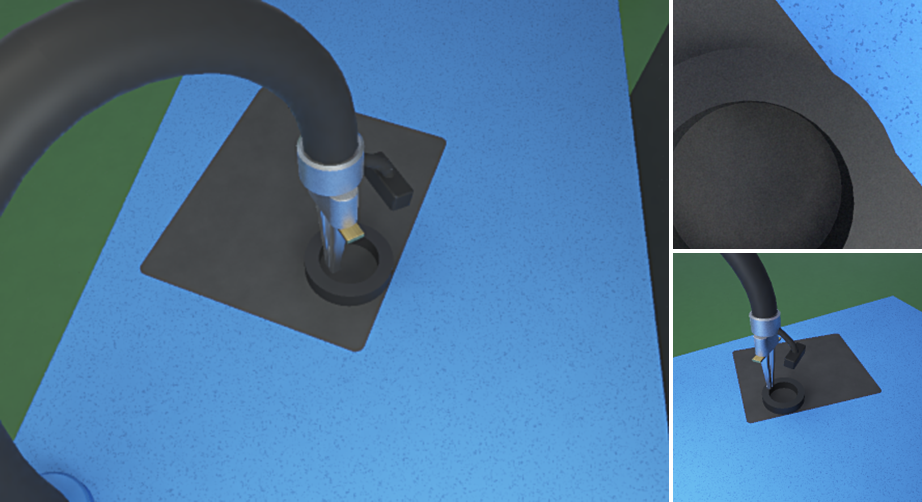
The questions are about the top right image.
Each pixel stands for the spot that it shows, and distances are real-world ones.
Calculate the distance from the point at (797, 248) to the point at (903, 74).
Looks like 3.4 inches.
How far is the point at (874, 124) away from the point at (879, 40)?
Straight line: 1.7 inches.
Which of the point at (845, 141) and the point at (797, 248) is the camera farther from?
The point at (797, 248) lies farther out.
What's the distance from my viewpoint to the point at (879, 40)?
Approximately 5.9 inches.
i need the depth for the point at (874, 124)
Roughly 5.0 inches from the viewpoint.
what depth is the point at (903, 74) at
It's about 6.0 inches away.
